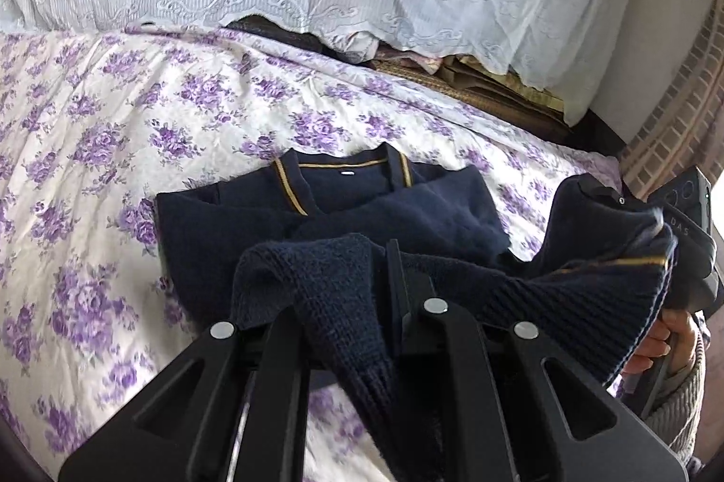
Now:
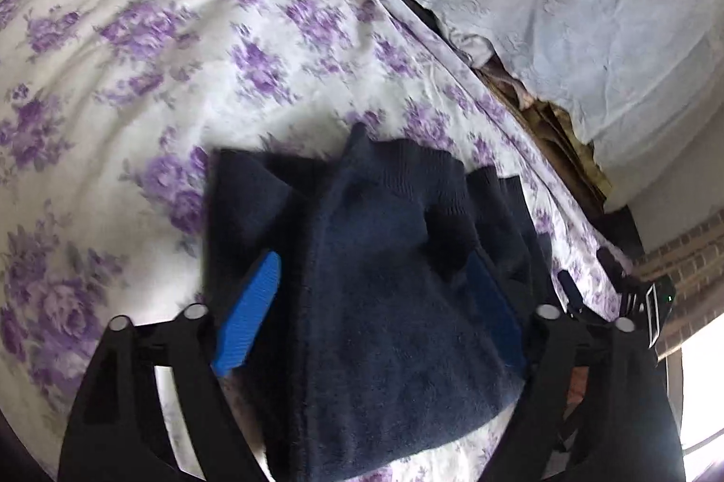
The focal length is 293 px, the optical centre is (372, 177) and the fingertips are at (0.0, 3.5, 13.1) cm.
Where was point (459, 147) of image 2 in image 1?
[351, 131]
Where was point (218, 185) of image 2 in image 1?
[160, 214]
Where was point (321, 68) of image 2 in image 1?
[216, 122]
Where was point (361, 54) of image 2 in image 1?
[245, 99]
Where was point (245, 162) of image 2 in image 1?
[174, 197]
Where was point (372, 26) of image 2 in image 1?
[250, 74]
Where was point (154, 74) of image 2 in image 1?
[111, 169]
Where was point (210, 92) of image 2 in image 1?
[143, 167]
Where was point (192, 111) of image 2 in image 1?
[136, 180]
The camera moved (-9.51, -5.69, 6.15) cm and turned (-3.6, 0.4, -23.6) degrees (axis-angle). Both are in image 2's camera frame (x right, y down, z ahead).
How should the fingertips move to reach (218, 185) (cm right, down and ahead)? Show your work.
In image 1: (160, 214)
Lens distortion: too large to triangulate
Estimated depth ≈ 12.6 cm
Right of the camera ≈ -7.3 cm
Down from the camera ≈ 0.4 cm
From the fingertips = (right, down, depth) − fingertips = (-7.3, 0.4, 12.6) − (0.0, 3.5, 13.1) = (-7.3, -3.1, -0.5) cm
Between the fingers? no
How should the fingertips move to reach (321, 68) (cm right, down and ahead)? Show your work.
In image 1: (216, 122)
Lens distortion: too large to triangulate
Estimated depth ≈ 22.7 cm
Right of the camera ≈ -4.1 cm
Down from the camera ≈ -9.1 cm
From the fingertips = (right, down, depth) − fingertips = (-4.1, -9.1, 22.7) − (0.0, 3.5, 13.1) = (-4.1, -12.6, 9.6) cm
Between the fingers? no
